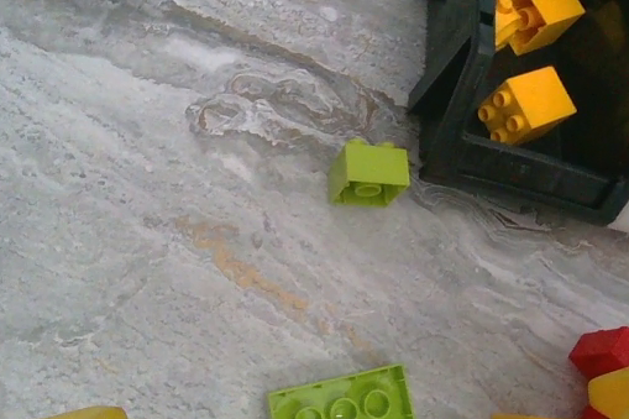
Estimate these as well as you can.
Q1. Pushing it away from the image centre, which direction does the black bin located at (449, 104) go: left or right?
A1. Right.

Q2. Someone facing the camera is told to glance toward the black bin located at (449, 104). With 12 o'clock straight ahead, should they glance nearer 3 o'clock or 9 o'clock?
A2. 9 o'clock.

